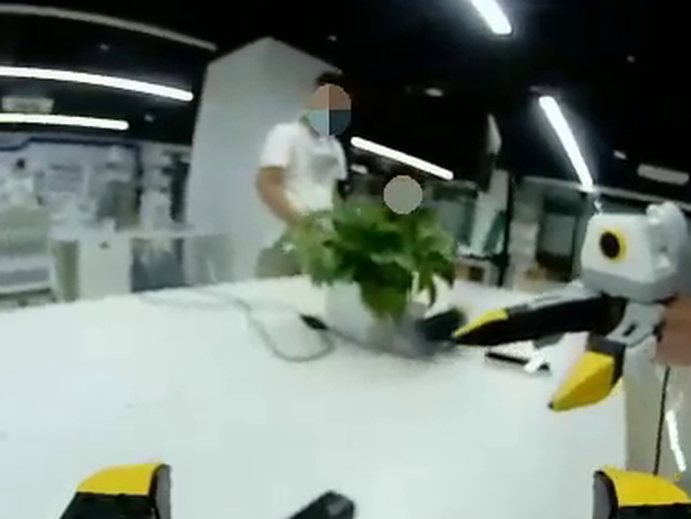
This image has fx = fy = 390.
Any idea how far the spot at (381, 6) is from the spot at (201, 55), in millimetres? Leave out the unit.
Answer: 2161
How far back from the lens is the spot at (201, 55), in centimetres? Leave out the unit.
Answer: 373.8
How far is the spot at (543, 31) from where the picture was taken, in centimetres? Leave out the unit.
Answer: 253.8
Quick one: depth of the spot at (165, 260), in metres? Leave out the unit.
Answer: 2.950
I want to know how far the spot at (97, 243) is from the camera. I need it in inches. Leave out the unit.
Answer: 97.7
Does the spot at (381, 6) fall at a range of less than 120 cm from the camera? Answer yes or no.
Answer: No.
